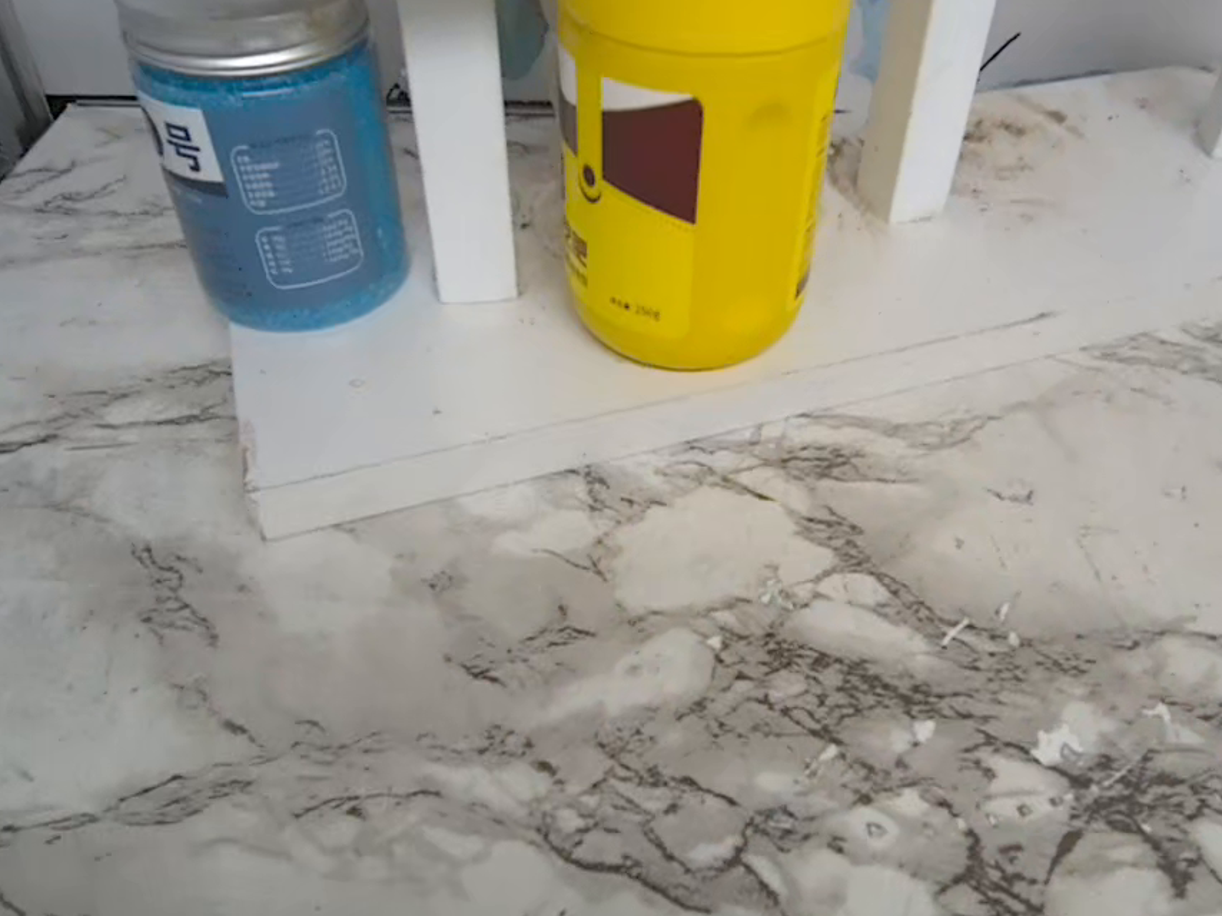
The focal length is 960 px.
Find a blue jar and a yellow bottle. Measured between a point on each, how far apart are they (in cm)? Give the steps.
Blue jar: at (258, 138), depth ≈ 24.4 cm
Yellow bottle: at (697, 96), depth ≈ 22.0 cm
Difference in the image plane ≈ 11.0 cm
Depth difference = 24.4 - 22.0 = 2.4 cm
Distance = √(difference in the image plane² + depth difference²) = √(11.0² + 2.4²) = 11.3 cm
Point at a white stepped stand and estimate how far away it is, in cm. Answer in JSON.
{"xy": [759, 378], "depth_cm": 27.8}
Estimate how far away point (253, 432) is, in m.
0.252
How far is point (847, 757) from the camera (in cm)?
21.2
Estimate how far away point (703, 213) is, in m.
0.239
